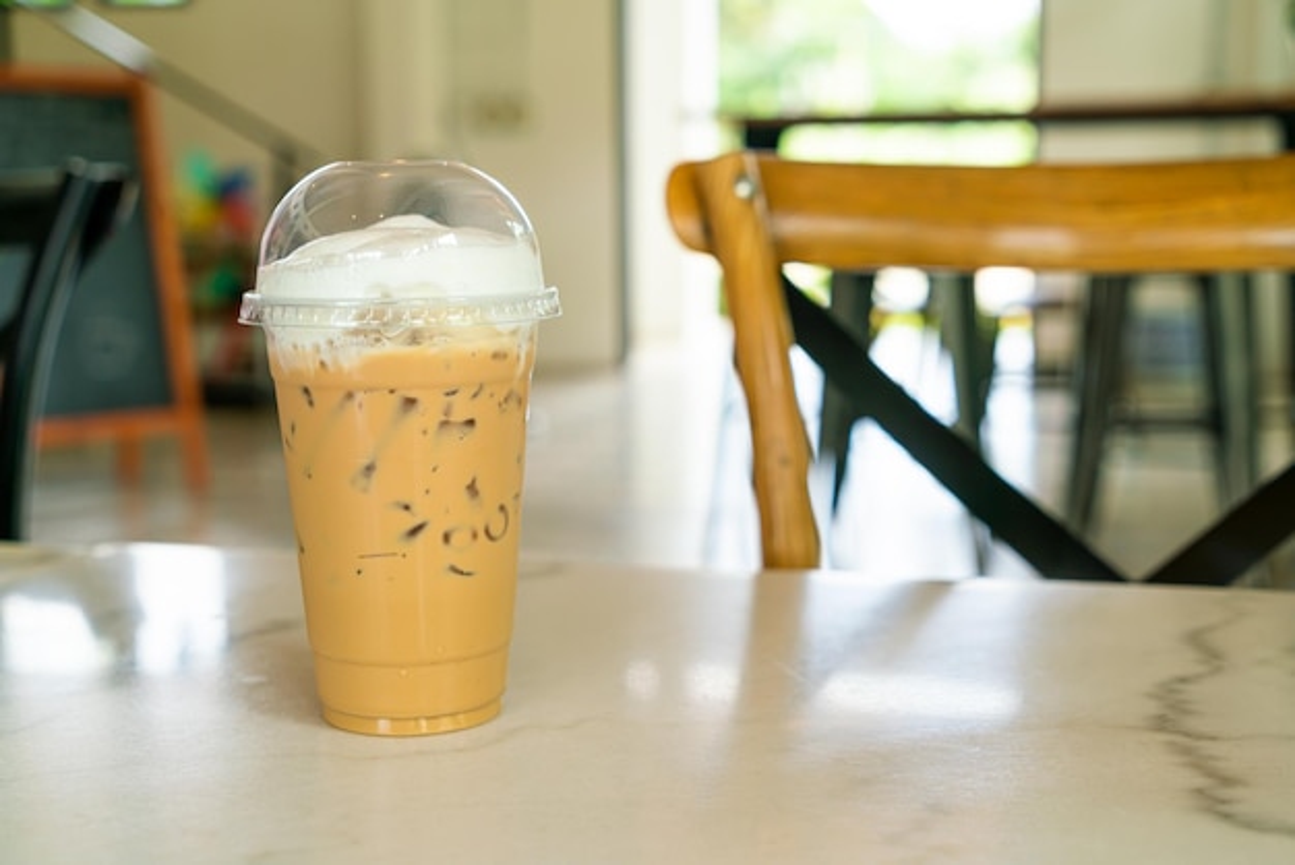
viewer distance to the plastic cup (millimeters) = 770
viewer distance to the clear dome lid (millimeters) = 769
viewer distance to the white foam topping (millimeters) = 768
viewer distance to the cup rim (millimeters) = 768
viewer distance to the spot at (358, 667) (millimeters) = 780
